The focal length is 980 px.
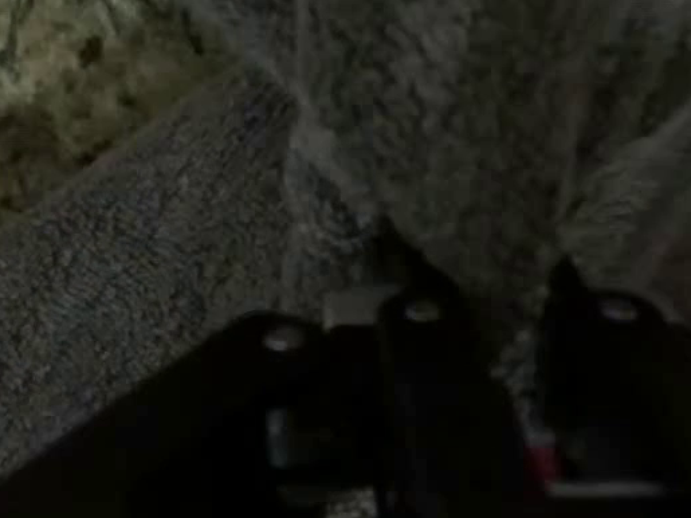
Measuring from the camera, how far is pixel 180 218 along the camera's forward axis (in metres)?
0.196

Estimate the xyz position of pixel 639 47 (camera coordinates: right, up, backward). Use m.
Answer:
(0.042, 0.030, -0.141)

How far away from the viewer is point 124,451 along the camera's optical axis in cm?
10.0

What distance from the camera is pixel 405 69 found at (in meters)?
0.137

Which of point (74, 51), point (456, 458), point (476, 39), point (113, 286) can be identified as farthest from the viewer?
point (74, 51)

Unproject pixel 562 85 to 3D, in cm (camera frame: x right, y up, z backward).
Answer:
(3.0, 2.4, -13.7)

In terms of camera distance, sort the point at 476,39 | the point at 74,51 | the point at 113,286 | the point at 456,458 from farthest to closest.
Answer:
the point at 74,51
the point at 113,286
the point at 476,39
the point at 456,458

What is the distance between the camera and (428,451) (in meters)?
0.095

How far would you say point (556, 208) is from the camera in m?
0.140

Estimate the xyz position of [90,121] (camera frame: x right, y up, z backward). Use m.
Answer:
(-0.069, 0.037, -0.259)

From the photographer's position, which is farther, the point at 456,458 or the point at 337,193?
the point at 337,193

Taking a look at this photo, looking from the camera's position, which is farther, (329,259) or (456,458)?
(329,259)

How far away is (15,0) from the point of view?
0.243 meters

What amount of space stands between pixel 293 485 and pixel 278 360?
17 millimetres

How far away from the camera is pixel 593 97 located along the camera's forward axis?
0.464ft

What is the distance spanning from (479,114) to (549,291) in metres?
0.029

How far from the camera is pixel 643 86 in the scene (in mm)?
144

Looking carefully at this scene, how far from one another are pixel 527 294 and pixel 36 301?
0.100 m

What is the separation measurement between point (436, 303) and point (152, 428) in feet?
0.148

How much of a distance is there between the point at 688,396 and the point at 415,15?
0.061 m

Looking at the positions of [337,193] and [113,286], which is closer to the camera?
[337,193]

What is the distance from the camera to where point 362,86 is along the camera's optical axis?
138mm
